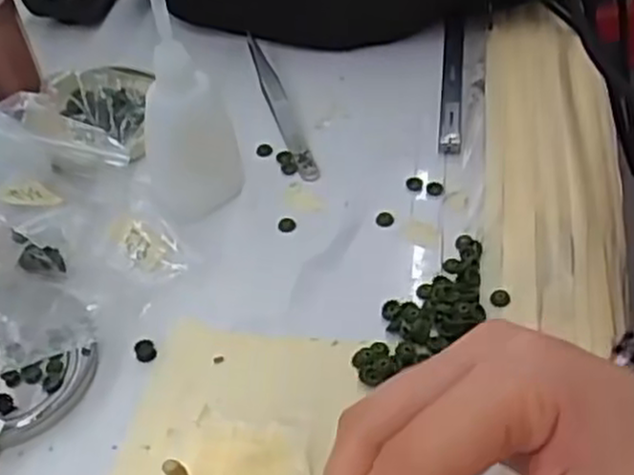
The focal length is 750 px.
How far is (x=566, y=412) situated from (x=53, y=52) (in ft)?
1.435

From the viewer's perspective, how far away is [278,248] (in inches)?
14.11

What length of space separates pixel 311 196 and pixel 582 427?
0.716 feet

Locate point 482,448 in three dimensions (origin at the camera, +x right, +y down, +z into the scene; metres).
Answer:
(0.041, 0.052, 0.178)

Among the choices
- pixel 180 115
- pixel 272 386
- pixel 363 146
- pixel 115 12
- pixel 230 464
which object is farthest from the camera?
pixel 115 12

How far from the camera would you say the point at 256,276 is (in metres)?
0.347

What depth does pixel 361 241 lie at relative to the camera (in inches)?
13.98

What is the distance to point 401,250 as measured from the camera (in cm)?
34.8

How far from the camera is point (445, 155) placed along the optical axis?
0.387 metres

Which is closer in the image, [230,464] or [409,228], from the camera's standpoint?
[230,464]

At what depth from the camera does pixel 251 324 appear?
1.069ft

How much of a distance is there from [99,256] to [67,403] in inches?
3.06

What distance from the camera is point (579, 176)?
0.365 m

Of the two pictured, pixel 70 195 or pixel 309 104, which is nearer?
pixel 70 195

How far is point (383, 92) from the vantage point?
0.425m

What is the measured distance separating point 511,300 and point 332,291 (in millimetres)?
78

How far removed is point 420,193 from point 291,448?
17.0 centimetres

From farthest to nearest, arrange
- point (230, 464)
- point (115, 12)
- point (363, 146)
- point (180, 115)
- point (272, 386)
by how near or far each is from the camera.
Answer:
1. point (115, 12)
2. point (363, 146)
3. point (180, 115)
4. point (272, 386)
5. point (230, 464)

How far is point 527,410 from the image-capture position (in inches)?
7.06

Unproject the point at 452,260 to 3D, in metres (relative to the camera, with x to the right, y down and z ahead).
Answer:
(0.061, 0.011, 0.337)

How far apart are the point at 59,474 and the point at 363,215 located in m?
0.180

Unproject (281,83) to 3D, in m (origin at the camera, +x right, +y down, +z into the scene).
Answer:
(-0.020, -0.085, 0.432)

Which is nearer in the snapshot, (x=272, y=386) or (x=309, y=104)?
(x=272, y=386)
